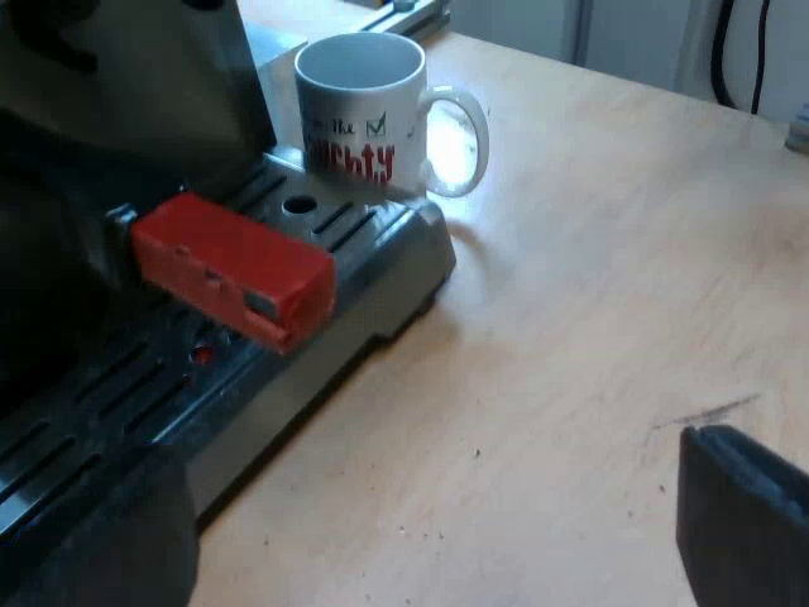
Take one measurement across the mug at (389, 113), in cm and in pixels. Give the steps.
True size: about 11.3 cm
Edges: (299, 111), (485, 116)
Apparent size = sqrt((485 - 299)^2 + (116 - 111)^2) = 186 px
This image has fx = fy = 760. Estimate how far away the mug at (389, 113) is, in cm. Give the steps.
Distance = focal length * true size / apparent size = 760 * 11.3 / 186 = 46.2 cm
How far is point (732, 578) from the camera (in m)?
0.101
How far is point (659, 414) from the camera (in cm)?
38.6
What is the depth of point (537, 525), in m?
0.340
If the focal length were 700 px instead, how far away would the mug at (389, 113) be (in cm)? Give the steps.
Distance = focal length * true size / apparent size = 700 * 11.3 / 186 = 42.5 cm
